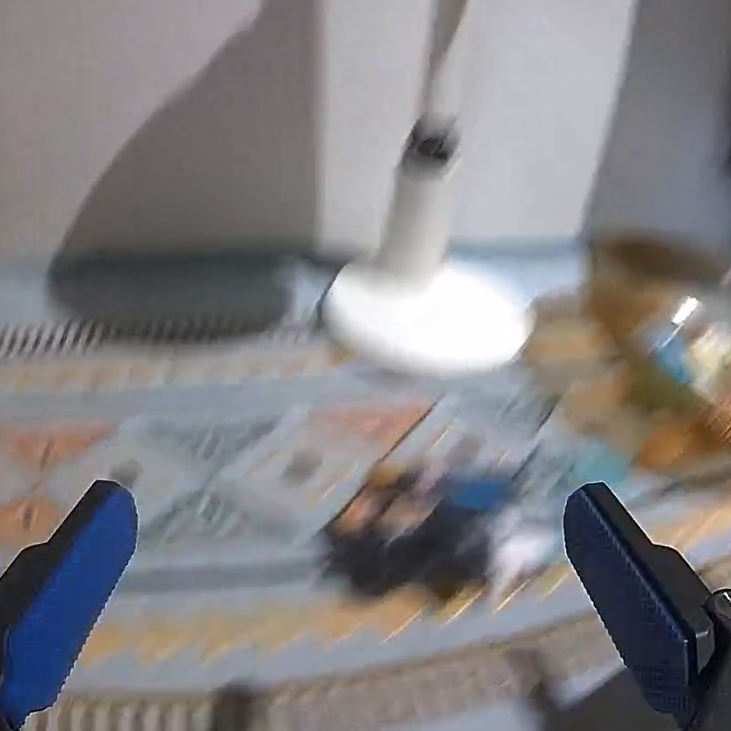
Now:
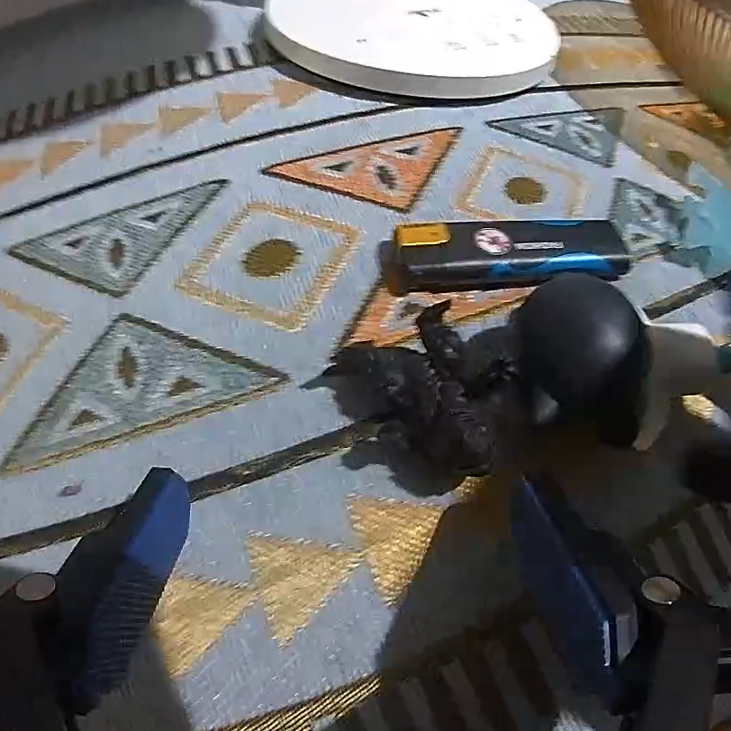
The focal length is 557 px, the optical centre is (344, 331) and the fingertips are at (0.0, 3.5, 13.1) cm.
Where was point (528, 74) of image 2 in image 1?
[495, 363]
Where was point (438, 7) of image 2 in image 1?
[447, 302]
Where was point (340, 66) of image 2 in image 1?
[370, 343]
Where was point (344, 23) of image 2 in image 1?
[378, 311]
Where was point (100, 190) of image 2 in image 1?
[205, 400]
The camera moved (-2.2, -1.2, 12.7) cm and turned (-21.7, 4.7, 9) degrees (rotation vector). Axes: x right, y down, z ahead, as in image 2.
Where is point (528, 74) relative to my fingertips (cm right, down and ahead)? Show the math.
Match in image 1: (495, 363)
Lens distortion: too large to triangulate
Depth ≈ 22.9 cm
Right of the camera ≈ 8.5 cm
Down from the camera ≈ -11.9 cm
From the fingertips = (right, down, depth) - fingertips = (8.5, -11.9, 22.9) - (0.0, 3.5, 13.1) = (8.5, -15.4, 9.8) cm
Between the fingers? no
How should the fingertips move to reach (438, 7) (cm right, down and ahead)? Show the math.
Match in image 1: (447, 302)
Lens distortion: too large to triangulate
Depth ≈ 25.9 cm
Right of the camera ≈ 5.0 cm
Down from the camera ≈ -17.3 cm
From the fingertips = (right, down, depth) - fingertips = (5.0, -17.3, 25.9) - (0.0, 3.5, 13.1) = (5.0, -20.8, 12.8) cm
Between the fingers? no
